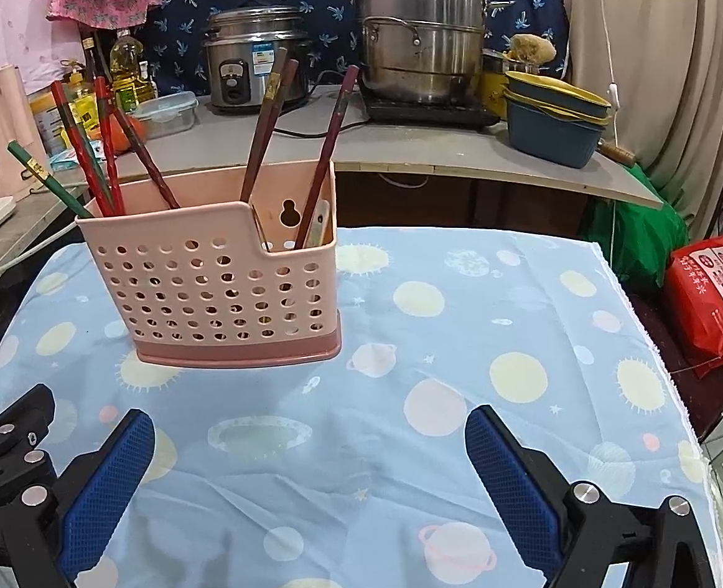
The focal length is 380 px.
distance from camera to the point at (464, 562):
189 mm
distance from camera to the point at (221, 517):
205 mm
distance from camera to the point at (106, 263):
241 mm
distance from camera to the point at (412, 111):
709 mm
distance from camera to the point at (386, 265):
411 mm
